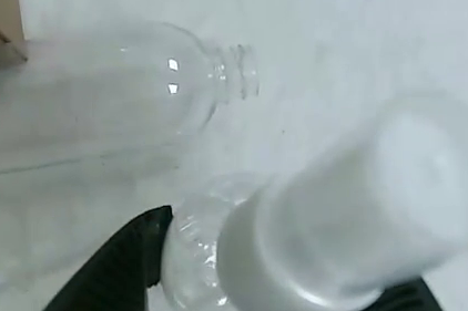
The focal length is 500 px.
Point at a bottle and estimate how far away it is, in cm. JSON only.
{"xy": [142, 90], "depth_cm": 20.0}
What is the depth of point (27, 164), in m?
0.192
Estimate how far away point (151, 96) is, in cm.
20.0
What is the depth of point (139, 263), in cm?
11.3
